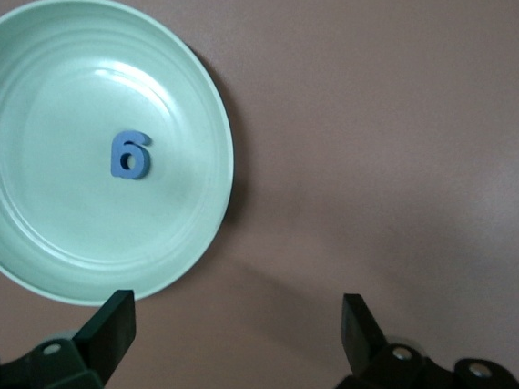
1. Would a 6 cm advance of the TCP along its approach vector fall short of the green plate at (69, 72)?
yes
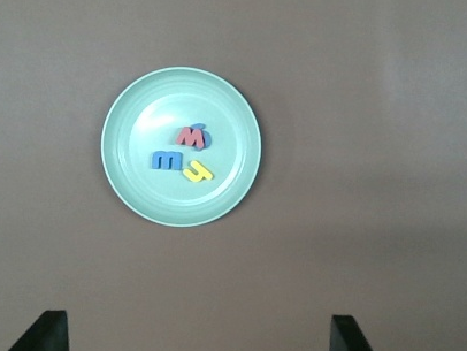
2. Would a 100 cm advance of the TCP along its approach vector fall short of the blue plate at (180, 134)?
no
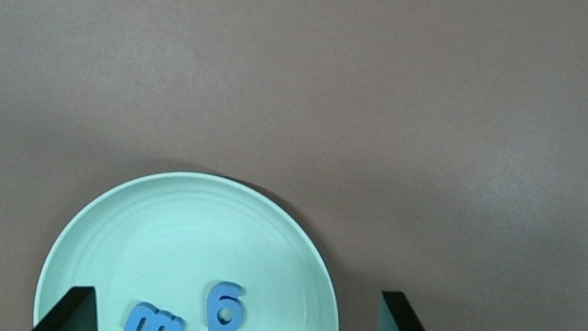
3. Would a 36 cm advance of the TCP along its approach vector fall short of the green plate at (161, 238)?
no
